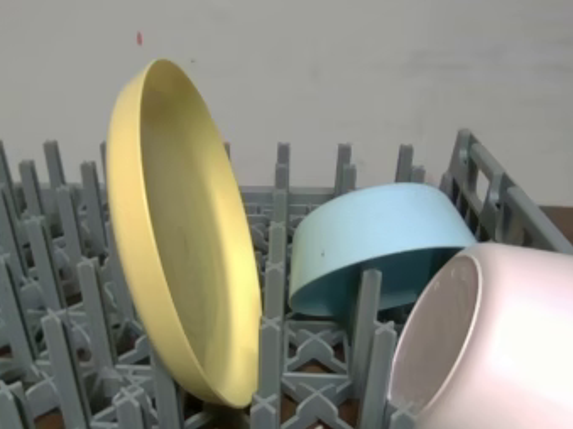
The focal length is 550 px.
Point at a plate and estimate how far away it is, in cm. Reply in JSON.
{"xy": [188, 252], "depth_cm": 32.9}
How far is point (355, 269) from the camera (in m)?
0.310
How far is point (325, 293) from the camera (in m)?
0.361
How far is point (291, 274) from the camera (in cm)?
33.9
